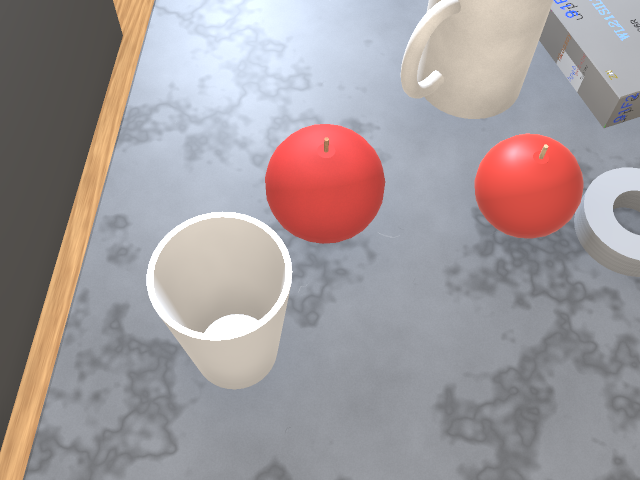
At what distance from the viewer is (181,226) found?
34.9cm

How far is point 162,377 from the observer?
16.05 inches

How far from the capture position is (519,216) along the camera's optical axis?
41.9 centimetres

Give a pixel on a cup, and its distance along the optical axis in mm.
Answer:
(223, 294), 405 mm

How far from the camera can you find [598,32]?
0.50 metres

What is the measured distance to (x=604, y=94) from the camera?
487 mm

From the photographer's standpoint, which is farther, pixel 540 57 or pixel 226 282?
pixel 540 57

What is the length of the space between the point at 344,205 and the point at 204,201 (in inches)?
4.13

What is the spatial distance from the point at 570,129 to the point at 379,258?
0.542ft

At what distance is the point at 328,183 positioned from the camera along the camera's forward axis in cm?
40.1

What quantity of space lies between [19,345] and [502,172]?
91.5 centimetres

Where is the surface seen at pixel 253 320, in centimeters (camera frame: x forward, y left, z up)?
(42.1, 3.8, -4.5)

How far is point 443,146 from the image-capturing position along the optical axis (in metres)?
0.49

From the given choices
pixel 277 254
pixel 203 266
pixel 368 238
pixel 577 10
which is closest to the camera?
pixel 277 254

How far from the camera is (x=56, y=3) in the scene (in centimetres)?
115.9

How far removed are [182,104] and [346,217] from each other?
0.16m

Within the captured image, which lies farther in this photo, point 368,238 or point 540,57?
point 540,57

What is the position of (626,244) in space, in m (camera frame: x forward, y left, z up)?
(0.433, -0.178, -0.003)
